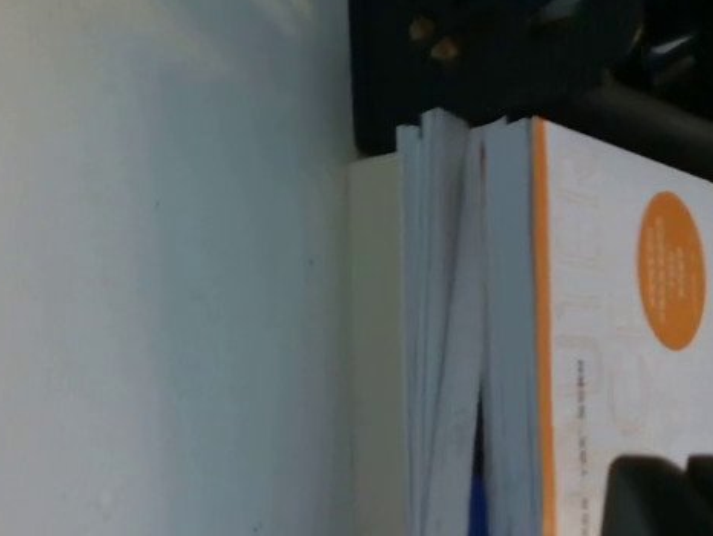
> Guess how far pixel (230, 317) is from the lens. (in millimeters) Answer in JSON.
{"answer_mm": 287}
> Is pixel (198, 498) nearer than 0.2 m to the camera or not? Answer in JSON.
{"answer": false}
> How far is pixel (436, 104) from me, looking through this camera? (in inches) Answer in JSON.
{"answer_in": 11.6}
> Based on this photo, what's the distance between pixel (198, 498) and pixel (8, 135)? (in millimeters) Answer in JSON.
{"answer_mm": 115}
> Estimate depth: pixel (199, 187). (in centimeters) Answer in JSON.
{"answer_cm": 28.5}
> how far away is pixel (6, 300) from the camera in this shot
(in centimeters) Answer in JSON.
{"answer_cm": 23.2}
